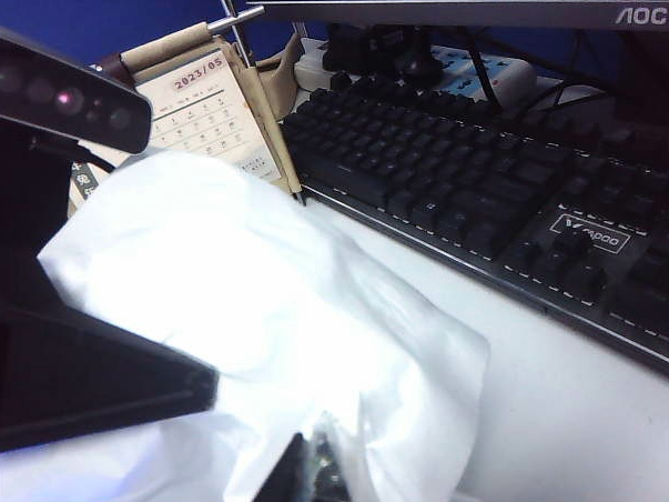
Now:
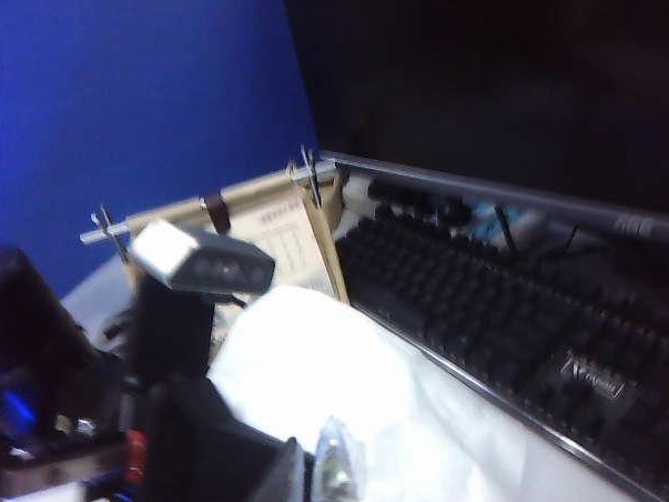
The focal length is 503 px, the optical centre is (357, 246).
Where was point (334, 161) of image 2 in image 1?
[263, 3]
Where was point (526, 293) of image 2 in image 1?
[507, 145]
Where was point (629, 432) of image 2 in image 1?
[638, 288]
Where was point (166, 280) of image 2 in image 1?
out of view
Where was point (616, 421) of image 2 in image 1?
[620, 278]
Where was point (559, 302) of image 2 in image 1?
[548, 149]
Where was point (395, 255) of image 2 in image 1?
[352, 125]
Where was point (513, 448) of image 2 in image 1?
[493, 325]
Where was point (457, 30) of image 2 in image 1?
out of view
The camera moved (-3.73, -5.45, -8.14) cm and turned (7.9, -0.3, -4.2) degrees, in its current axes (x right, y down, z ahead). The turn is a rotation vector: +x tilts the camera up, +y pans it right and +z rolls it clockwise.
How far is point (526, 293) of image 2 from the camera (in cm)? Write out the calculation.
In image 1: (507, 145)
Lens distortion: small
Without the rotation = (507, 145) rotated by (-7.9, 0.3, 4.2) degrees = (512, 227)
Parallax in y = 227 - 293 = -66 px
Pixels from centre = 227 - 246 = -19 px
Depth = (focal length · move down - pixels from centre · move ahead) / parallax = (503 · (-5.45) - (-19) · (-8.14)) / (-66) = (-2741.35 - 154.66) / (-66) = -2896.01 / (-66) = 43.9 cm
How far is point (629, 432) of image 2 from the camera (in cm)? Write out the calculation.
In image 1: (638, 288)
Lens distortion: small
Without the rotation = (638, 288) rotated by (-7.9, 0.3, 4.2) degrees = (642, 381)
Parallax in y = 381 - 432 = -51 px
Pixels from centre = 381 - 246 = 135 px
Depth = (focal length · move down - pixels from centre · move ahead) / parallax = (503 · (-5.45) - 135 · (-8.14)) / (-51) = (-2741.35 - (-1098.9)) / (-51) = -1642.45 / (-51) = 32.2 cm
